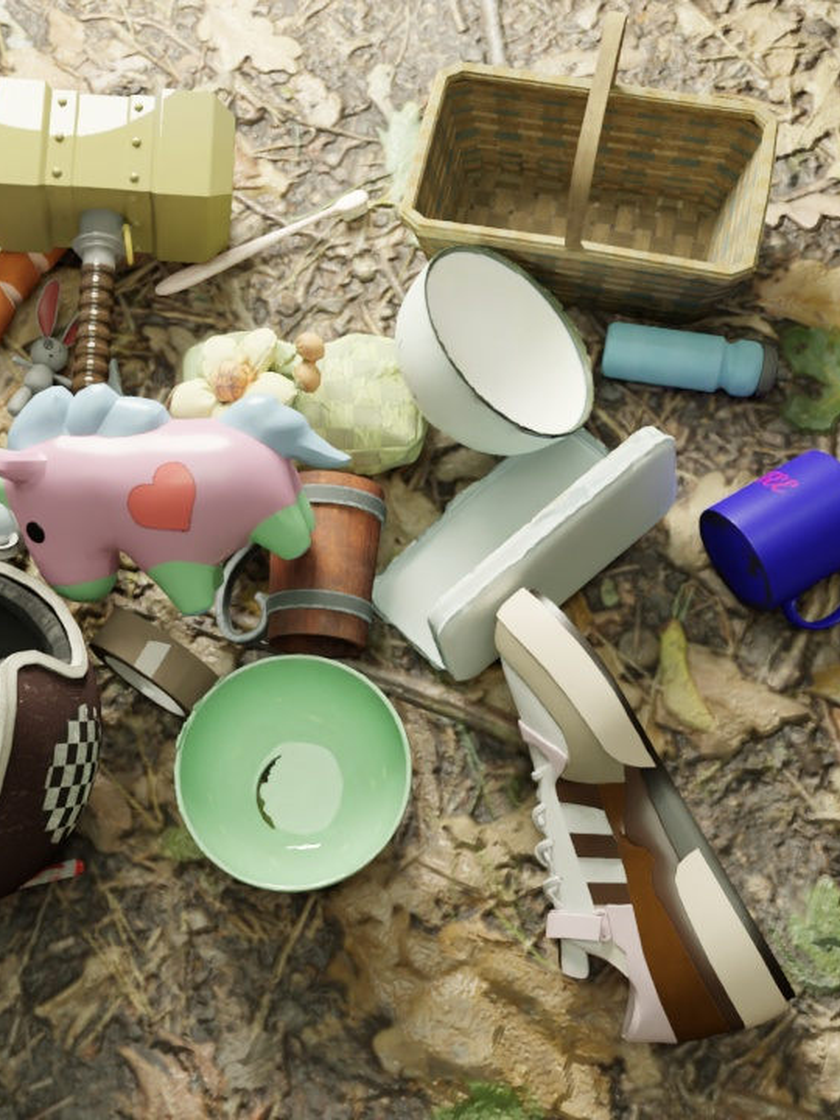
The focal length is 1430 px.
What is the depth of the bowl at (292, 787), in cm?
92.2
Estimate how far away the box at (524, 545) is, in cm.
95.8
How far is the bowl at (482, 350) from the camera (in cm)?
98.6
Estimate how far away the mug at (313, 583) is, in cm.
98.2
